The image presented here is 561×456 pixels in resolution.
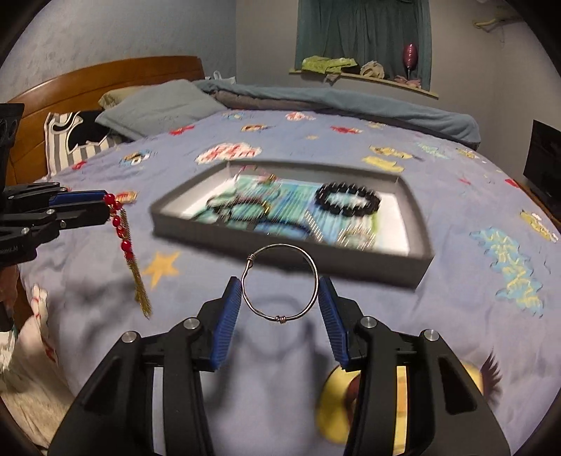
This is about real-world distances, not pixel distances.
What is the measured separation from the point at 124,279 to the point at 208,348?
0.602 feet

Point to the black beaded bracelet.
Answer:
(349, 201)

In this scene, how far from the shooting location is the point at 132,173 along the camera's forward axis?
433 millimetres

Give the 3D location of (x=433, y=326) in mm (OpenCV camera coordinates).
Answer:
(119, 73, 120)

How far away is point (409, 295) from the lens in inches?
5.78

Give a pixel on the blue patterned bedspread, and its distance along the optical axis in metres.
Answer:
(245, 368), 0.124 metres

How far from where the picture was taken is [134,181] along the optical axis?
399mm

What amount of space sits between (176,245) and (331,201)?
20.4 centimetres

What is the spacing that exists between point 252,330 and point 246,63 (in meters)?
2.72

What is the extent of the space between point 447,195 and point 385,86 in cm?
210.5

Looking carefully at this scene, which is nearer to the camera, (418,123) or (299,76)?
(418,123)

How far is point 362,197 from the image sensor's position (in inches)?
11.40

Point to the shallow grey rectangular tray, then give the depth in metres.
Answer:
(417, 225), 0.188 metres

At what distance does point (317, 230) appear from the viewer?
23.0cm

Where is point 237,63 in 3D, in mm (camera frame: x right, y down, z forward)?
(-477, -1974, 1961)

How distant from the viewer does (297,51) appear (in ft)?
5.57

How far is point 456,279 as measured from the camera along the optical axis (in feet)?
0.51

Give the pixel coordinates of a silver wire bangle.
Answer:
(281, 281)

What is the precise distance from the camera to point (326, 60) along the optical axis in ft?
5.67

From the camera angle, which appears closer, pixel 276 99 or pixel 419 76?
pixel 276 99
